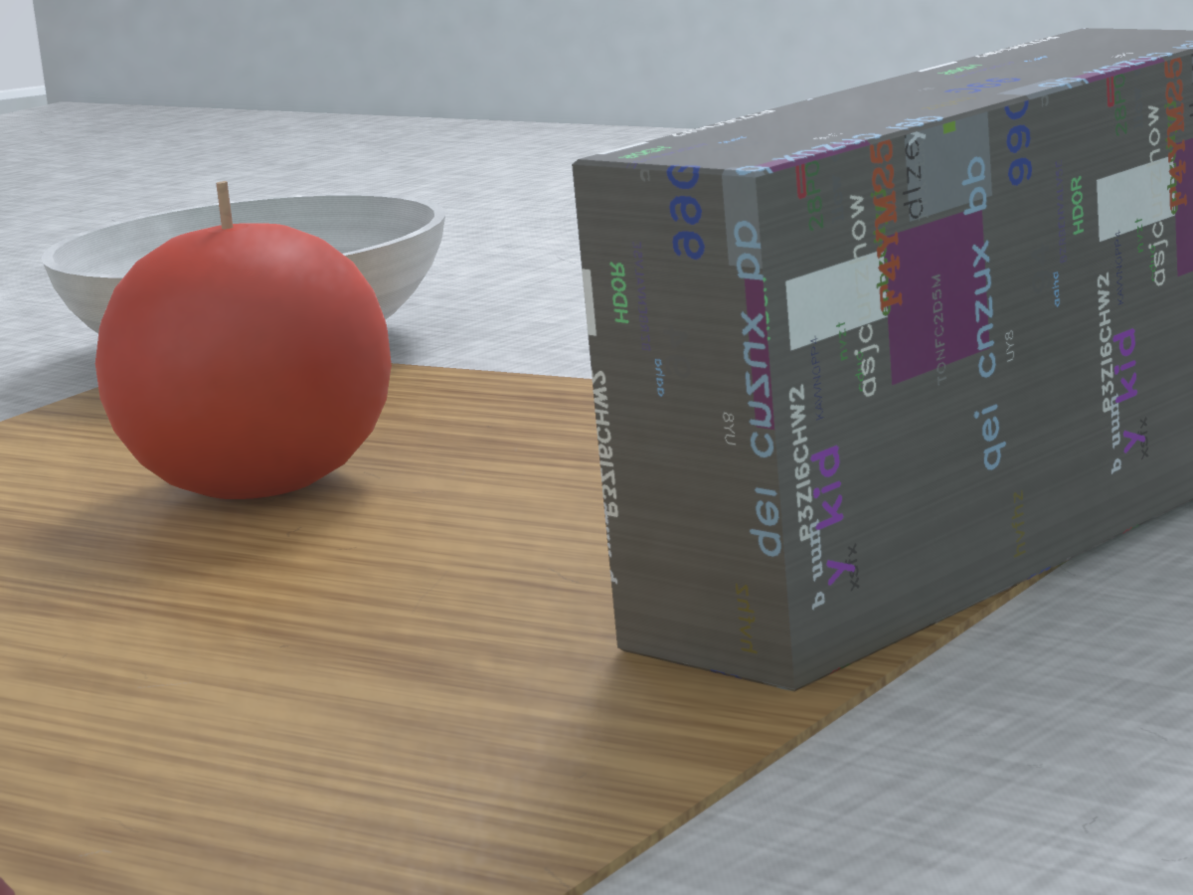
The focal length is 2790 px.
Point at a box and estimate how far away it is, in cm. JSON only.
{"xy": [890, 348], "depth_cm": 48.0}
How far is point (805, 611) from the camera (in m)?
0.472
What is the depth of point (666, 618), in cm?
49.0
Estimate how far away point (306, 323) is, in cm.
59.3
